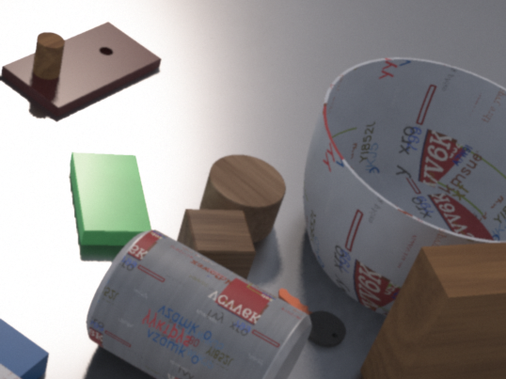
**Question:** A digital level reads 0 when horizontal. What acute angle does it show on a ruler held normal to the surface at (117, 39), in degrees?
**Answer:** 90

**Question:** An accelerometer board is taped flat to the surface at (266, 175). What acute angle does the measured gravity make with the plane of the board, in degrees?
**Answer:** 90

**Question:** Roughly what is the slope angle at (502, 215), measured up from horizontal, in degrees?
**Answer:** 71

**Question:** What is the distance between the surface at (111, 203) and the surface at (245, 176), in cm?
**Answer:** 9.1

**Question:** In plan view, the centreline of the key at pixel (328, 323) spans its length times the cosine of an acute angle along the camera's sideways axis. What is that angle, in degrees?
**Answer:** 35

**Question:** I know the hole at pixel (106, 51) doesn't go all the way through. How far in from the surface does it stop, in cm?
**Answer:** 0.5

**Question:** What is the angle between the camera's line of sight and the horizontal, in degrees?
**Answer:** 40

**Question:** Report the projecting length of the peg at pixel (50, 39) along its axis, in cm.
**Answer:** 2.8

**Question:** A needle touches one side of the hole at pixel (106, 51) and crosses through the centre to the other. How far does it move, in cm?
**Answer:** 1.1

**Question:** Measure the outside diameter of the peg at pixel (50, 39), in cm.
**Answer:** 2.0

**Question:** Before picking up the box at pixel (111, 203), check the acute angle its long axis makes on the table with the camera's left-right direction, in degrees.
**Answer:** 78

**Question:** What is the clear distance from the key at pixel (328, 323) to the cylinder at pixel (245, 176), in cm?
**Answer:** 4.5

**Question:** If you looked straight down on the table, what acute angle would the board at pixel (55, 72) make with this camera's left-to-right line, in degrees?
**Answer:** 52

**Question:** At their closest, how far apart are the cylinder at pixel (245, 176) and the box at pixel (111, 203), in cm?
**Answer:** 3.9

